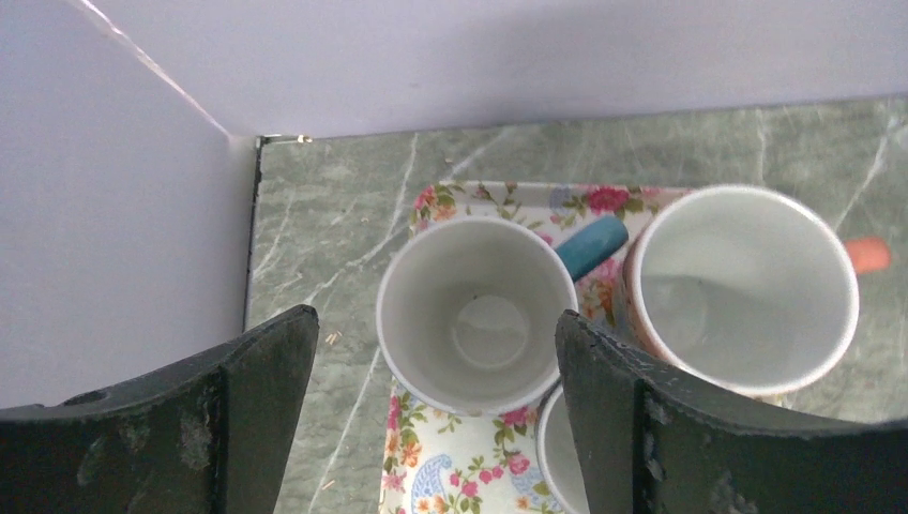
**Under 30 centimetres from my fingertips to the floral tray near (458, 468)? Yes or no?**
yes

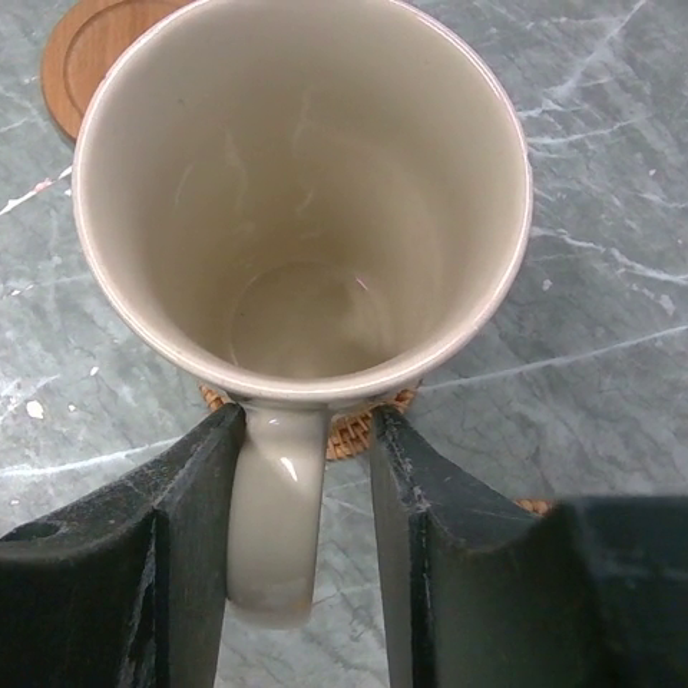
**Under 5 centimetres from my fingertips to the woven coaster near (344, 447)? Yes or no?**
no

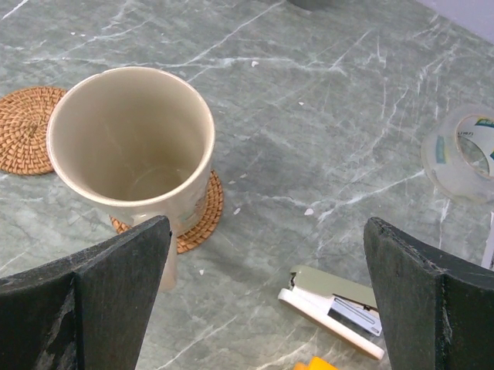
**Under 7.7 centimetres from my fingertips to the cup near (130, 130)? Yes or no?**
no

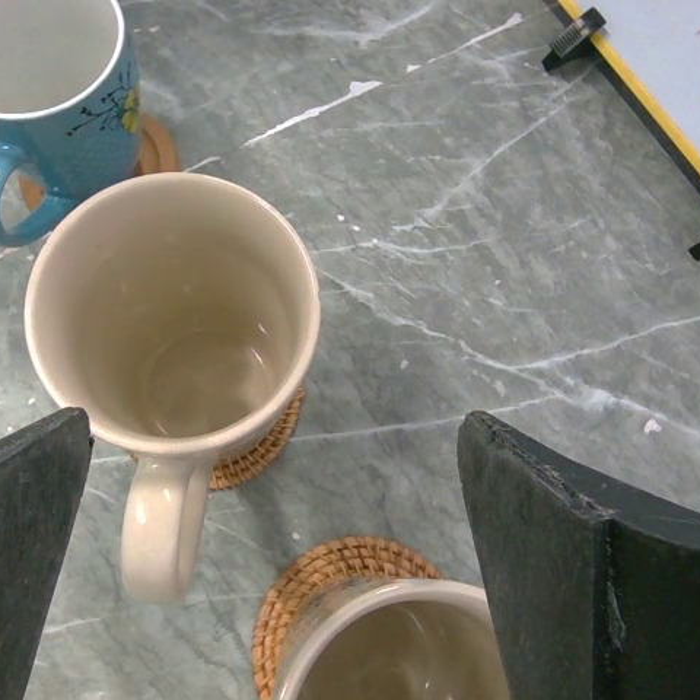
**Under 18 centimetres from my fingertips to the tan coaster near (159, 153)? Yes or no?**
no

